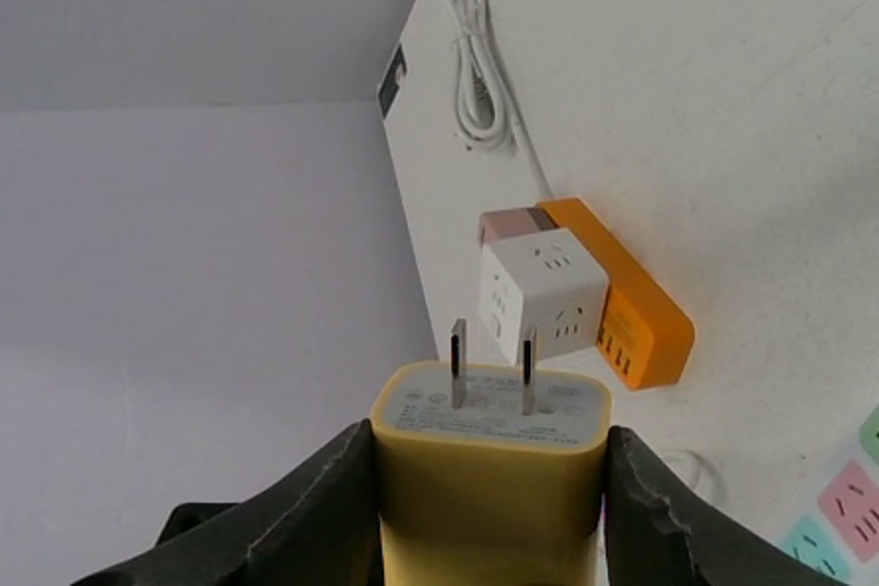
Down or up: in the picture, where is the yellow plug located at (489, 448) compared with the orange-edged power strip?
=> down
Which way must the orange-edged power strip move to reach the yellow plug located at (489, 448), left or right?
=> left
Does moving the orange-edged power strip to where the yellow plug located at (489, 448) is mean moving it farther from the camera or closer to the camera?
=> closer
